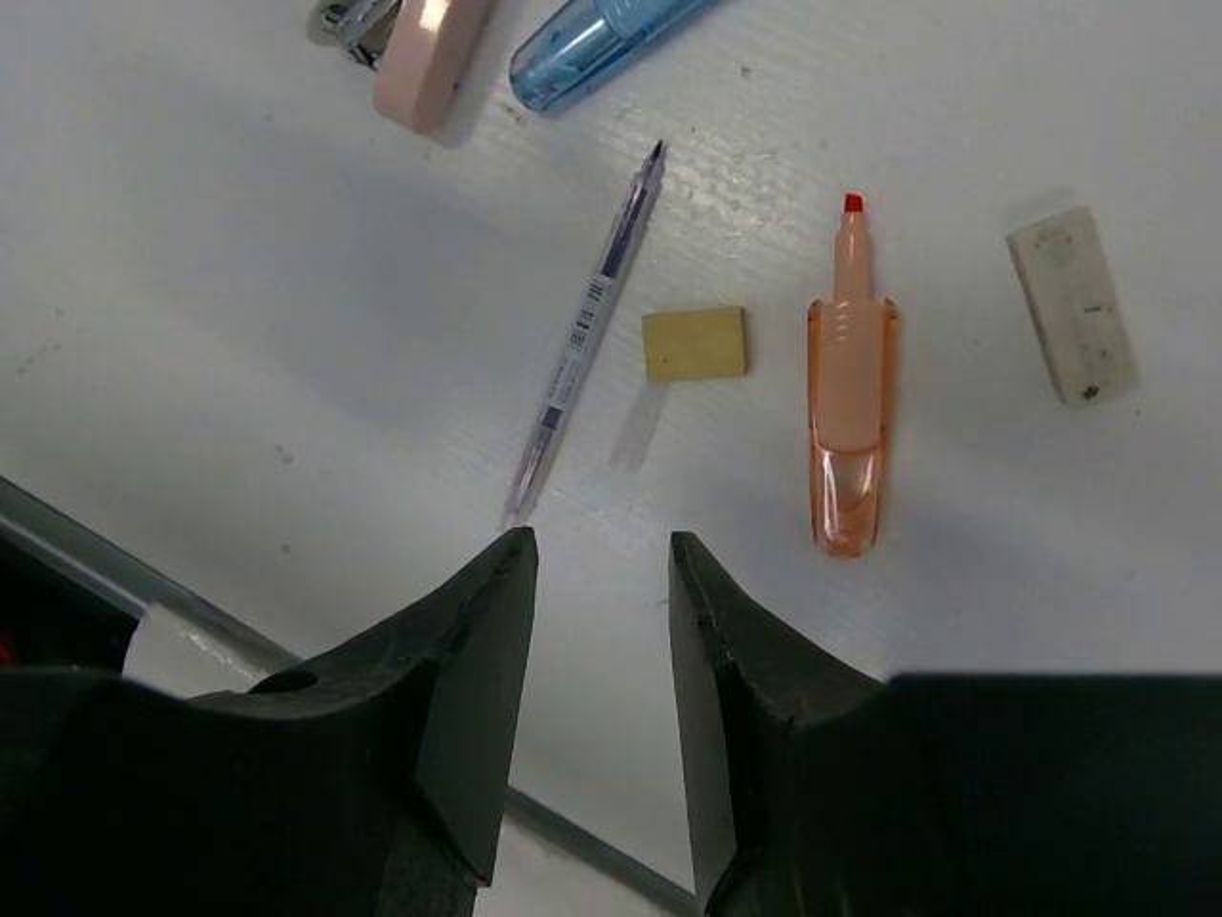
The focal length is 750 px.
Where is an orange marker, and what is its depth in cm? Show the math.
Pixel: (850, 383)
Opposite edges: (853, 193), (853, 556)
Span in pixels = 556 − 193 = 363 px
Actual span ≈ 11.3 cm
Depth = focal length × actual span ÷ span in pixels = 750 × 11.3 ÷ 363 = 23.3 cm
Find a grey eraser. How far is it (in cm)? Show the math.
Pixel: (1070, 308)
Opposite edges: (1047, 219), (1104, 393)
Span in pixels = √((1104 − 1047)² + (393 − 219)²) = 183 px
Actual span ≈ 5.3 cm
Depth = focal length × actual span ÷ span in pixels = 750 × 5.3 ÷ 183 = 21.7 cm
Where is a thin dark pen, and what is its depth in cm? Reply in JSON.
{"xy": [583, 335], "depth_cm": 26.0}
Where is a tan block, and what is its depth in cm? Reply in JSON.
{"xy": [692, 344], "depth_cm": 24.1}
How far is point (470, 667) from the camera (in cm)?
9.7
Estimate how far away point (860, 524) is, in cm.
24.1
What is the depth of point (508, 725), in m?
0.13
